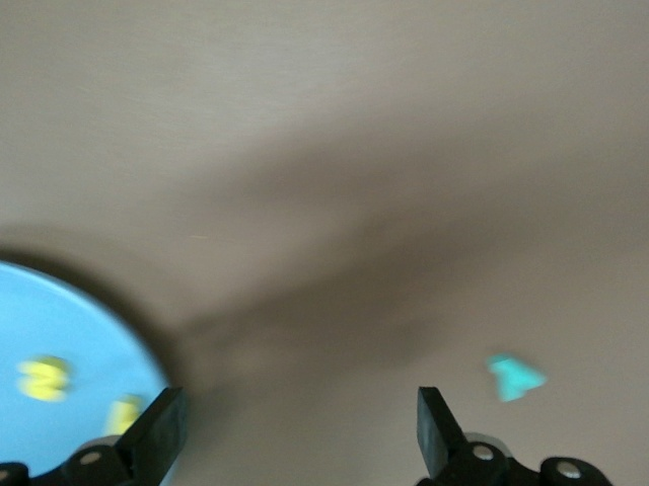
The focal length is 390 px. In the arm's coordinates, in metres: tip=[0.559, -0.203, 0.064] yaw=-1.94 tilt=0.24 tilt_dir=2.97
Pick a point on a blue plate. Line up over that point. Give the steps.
Blue plate: at (61, 345)
Where the gripper would land: (303, 312)
Offset right in the picture ~ -0.139 m
Offset up in the picture ~ -0.010 m
Picture right, in the arm's axes = (cos(yaw), sin(yaw)) = (cos(-1.94), sin(-1.94)) = (-0.361, -0.933)
Picture up, in the arm's axes = (-sin(yaw), cos(yaw)) = (0.933, -0.361)
Move = offset right * picture right + offset up * picture up = -0.139 * (-0.361, -0.933) + (-0.010) * (0.933, -0.361) = (0.041, 0.133) m
New position = tip + move = (0.559, -0.203) + (0.041, 0.133) = (0.600, -0.070) m
Distance to move = sqrt(0.041**2 + 0.133**2) = 0.139 m
Lined up to begin with (within 0.02 m)? 0.139 >= 0.02, so no
